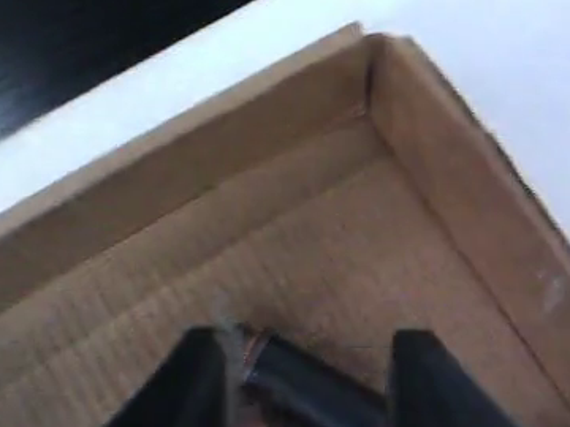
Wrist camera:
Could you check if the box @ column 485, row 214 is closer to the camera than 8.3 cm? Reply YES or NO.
NO
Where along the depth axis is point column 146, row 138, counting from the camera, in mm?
Somewhere near 185 mm.
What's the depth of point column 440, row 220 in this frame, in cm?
21.7 cm.
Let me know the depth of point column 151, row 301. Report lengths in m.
It's about 0.214 m away.
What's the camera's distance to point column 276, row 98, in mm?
About 195 mm.
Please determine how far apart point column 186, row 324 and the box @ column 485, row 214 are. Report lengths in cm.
My estimate is 8.4 cm.
